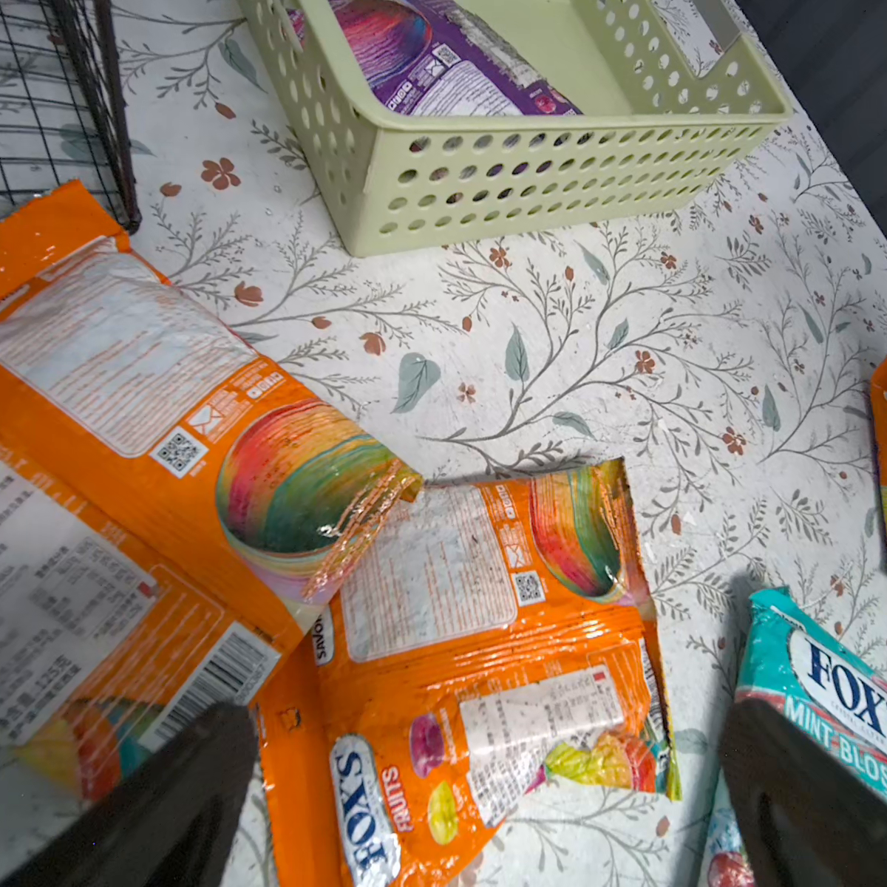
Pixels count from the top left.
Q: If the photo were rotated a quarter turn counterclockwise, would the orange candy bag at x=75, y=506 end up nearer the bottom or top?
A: bottom
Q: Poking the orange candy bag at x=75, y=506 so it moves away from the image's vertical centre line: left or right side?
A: right
